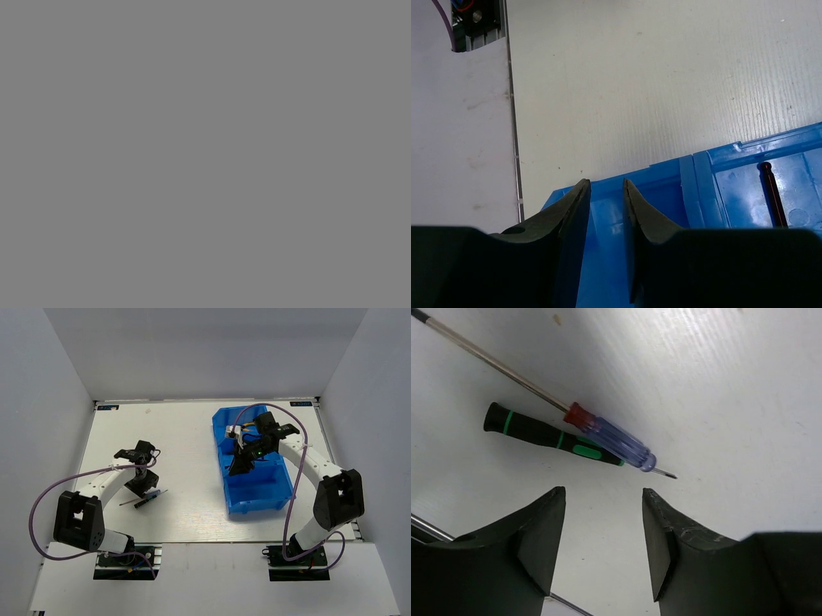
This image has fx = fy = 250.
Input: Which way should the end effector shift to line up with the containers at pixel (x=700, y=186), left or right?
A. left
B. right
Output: B. right
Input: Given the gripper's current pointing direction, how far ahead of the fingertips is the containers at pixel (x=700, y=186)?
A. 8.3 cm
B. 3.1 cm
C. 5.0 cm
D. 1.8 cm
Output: D. 1.8 cm
